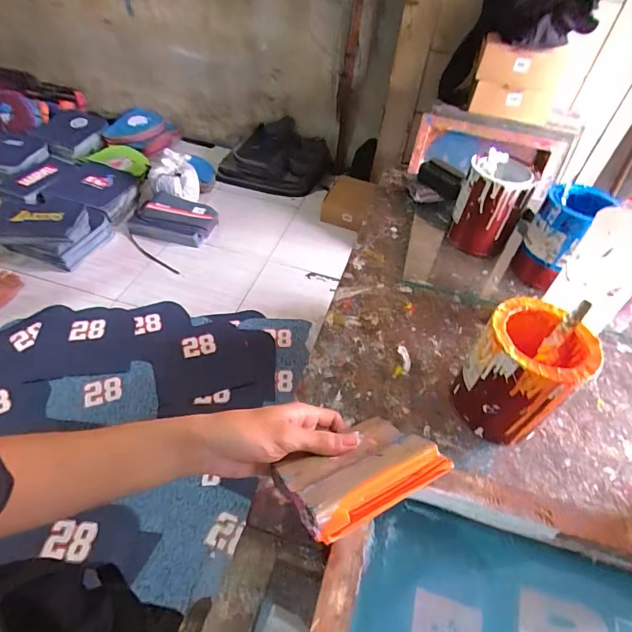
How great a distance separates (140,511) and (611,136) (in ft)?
6.298

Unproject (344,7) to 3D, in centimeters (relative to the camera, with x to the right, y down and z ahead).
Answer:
(10.5, -112.1, 150.9)

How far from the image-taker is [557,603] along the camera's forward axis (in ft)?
1.261

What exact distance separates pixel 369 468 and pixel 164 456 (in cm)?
17.4

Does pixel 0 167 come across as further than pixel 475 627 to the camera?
Yes

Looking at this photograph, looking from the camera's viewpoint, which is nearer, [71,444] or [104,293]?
[71,444]

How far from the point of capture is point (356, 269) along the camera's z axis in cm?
68.5

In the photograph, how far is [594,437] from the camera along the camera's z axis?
0.512m

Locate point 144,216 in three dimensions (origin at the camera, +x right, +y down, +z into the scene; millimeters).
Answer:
(-653, -377, 1584)

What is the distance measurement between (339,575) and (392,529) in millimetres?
83

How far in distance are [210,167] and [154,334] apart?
908 mm

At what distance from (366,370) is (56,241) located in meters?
1.250

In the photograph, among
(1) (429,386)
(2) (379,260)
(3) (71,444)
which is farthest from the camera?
(2) (379,260)

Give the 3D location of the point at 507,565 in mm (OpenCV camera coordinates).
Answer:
(185, 241, 402)

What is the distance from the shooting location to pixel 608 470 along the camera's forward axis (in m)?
0.484

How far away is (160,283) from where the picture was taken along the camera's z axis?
145.5 cm

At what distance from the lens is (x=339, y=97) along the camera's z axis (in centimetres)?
177.0

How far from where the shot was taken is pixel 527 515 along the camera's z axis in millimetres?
401

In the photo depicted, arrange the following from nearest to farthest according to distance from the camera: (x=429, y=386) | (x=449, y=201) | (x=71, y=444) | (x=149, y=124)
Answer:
(x=71, y=444)
(x=429, y=386)
(x=449, y=201)
(x=149, y=124)

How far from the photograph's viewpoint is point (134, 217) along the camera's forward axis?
1.571 meters

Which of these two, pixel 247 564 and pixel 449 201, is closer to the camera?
pixel 247 564

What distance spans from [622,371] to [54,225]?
157.1 cm

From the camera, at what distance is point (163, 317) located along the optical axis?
4.425 feet
